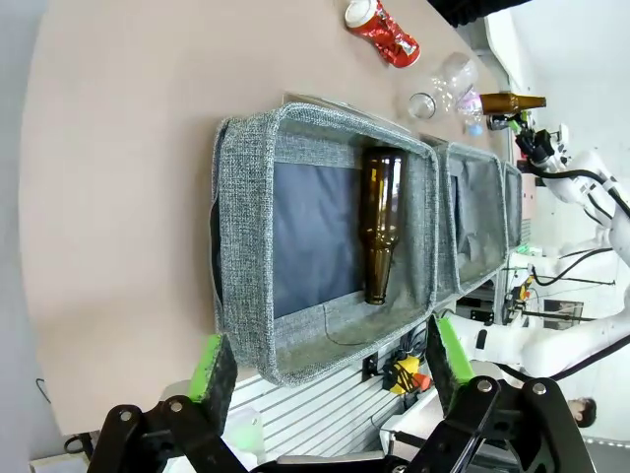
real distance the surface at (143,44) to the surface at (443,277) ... 45 cm
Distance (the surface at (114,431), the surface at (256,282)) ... 17 cm
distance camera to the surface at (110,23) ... 20 cm
